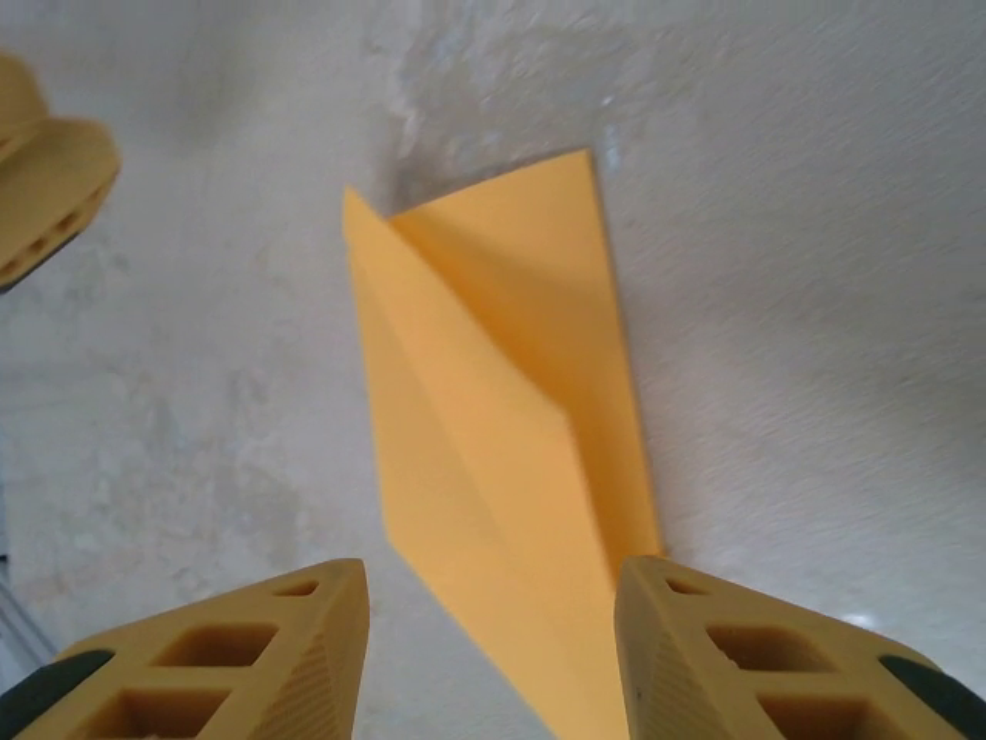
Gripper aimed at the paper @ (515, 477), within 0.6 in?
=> No.
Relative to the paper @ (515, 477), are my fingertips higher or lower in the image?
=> Lower.
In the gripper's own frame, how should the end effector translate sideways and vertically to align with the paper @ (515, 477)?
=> 0.2 in right and 1.2 in down.
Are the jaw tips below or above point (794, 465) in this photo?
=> Below.
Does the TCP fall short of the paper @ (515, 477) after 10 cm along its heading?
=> No.
